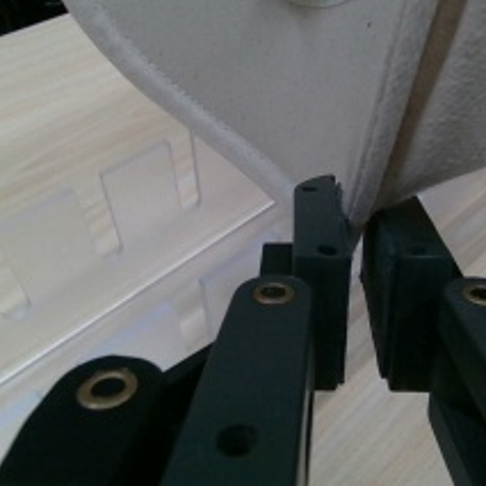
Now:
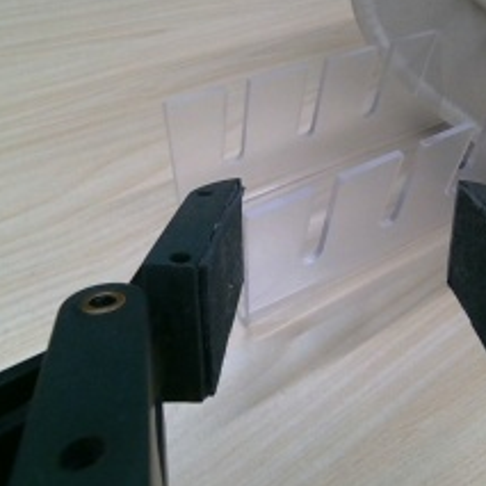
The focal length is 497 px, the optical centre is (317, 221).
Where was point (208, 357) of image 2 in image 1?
on the gripper
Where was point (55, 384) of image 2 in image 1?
on the gripper
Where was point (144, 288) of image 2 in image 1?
on the gripper
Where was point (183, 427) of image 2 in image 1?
out of view
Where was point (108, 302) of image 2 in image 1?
on the gripper
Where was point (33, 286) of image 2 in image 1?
out of view
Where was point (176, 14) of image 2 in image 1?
out of view
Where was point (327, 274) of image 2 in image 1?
out of view
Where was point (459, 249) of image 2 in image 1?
on the gripper
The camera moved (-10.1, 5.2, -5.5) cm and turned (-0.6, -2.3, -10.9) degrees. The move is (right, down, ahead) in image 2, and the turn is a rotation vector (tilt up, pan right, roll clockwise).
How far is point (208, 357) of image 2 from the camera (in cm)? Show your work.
Same point in image 1: it moves with the camera, so can't triangulate
Estimated depth ≈ 8.2 cm
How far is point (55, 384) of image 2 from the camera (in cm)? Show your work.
Same point in image 1: it moves with the camera, so can't triangulate
Estimated depth ≈ 5.8 cm
